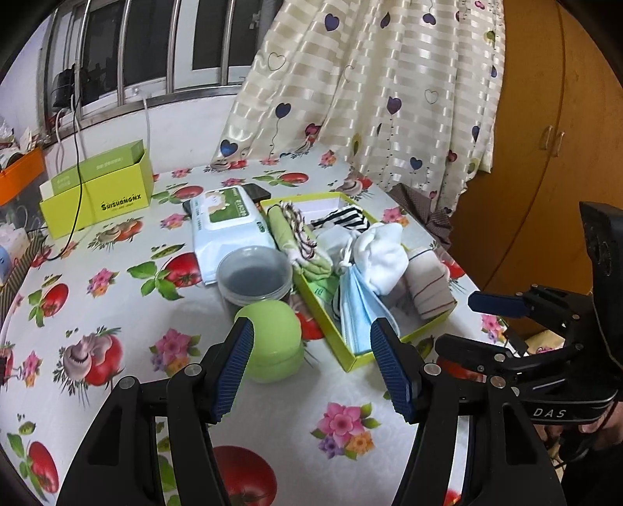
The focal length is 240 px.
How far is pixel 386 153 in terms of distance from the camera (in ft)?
2.480

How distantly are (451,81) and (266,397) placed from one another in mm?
900

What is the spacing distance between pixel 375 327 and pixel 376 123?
2.106 feet

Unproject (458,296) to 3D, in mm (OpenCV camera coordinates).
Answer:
(211, 50, 292)

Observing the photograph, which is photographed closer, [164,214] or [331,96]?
[164,214]

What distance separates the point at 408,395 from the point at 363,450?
13.6 cm

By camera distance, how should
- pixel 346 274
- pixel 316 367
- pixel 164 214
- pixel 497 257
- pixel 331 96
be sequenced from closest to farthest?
1. pixel 316 367
2. pixel 346 274
3. pixel 164 214
4. pixel 331 96
5. pixel 497 257

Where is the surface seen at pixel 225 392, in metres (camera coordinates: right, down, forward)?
(-0.030, 0.047, 0.073)

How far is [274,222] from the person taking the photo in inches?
10.88

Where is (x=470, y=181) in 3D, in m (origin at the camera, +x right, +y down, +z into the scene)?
(0.675, -0.338, 0.801)

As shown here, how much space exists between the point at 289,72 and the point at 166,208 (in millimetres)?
403

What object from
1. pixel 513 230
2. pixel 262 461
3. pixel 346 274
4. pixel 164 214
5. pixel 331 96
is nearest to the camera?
pixel 262 461

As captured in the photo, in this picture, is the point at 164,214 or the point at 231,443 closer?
the point at 231,443

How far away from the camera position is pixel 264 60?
42.1cm

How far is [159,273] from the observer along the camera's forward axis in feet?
0.889

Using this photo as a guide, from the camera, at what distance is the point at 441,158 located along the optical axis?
0.721 m

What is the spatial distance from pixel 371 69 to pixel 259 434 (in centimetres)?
79.8

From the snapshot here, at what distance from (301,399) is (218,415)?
0.455 ft

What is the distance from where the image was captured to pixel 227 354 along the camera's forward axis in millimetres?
85

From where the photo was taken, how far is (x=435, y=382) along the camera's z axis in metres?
0.066

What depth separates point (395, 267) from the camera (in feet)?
0.744

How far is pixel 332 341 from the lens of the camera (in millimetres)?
217

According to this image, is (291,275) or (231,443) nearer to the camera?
(231,443)
